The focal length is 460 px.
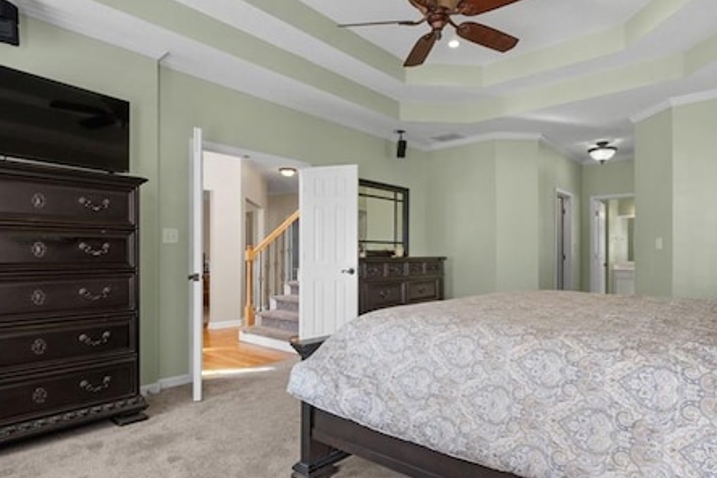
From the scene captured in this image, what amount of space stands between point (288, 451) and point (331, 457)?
15.5 inches

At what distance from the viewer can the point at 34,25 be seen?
317 centimetres

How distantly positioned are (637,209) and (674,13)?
2211mm

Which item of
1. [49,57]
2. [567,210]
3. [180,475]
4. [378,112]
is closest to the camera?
[180,475]

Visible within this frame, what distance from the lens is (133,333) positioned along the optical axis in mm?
2995

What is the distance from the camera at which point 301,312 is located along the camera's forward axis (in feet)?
15.6

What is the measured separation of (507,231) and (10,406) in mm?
5093

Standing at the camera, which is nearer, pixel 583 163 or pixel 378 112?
pixel 378 112

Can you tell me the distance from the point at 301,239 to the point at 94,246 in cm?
221

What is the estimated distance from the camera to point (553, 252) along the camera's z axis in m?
6.15

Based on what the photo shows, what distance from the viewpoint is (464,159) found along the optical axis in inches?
242

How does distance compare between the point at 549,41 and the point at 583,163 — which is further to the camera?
the point at 583,163

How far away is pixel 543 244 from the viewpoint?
5870 millimetres

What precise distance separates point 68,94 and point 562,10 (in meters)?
3.56

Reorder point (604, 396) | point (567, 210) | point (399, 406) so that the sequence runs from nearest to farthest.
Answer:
point (604, 396)
point (399, 406)
point (567, 210)

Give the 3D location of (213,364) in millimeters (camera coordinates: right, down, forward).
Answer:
(-1414, 1251, 4613)

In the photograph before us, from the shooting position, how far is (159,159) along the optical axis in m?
3.76

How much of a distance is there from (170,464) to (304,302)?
2.50 meters

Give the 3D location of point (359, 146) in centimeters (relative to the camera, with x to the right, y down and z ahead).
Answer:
(3, -110, 560)

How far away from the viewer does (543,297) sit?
276cm

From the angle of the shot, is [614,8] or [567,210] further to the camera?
[567,210]

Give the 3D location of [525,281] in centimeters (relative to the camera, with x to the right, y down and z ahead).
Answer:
(217, 56, 574)

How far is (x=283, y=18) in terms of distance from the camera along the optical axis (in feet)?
11.7
